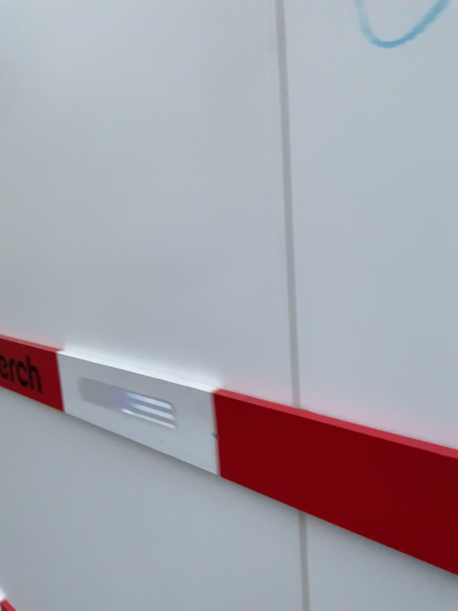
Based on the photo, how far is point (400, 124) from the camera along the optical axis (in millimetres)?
560

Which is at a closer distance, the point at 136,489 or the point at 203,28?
the point at 203,28

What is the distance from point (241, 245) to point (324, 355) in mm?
203

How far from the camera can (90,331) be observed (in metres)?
1.09

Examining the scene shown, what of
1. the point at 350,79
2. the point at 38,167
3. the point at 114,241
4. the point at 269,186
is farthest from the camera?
the point at 38,167

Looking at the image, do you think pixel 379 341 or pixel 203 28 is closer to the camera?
pixel 379 341

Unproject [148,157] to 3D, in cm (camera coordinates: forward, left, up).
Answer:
(86, 14, 24)

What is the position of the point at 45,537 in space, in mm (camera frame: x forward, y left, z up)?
(1460, 523, -682)

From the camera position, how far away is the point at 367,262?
2.03 ft

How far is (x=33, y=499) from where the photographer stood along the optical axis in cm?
149

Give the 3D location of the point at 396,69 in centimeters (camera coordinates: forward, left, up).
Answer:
(56, -18, 25)

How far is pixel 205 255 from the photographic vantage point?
0.81 meters

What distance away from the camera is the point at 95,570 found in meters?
1.27

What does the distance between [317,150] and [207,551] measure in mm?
726

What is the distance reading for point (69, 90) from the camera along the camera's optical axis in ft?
3.31

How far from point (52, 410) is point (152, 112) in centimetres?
80

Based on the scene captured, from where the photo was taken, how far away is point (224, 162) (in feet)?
2.46

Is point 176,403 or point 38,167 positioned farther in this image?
point 38,167

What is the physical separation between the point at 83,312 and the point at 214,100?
21.9 inches

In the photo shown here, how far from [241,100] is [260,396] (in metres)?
0.43

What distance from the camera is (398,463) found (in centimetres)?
61

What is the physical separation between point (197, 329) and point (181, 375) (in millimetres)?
100

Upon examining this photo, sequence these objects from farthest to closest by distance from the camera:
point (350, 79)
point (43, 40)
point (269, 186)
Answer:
point (43, 40), point (269, 186), point (350, 79)
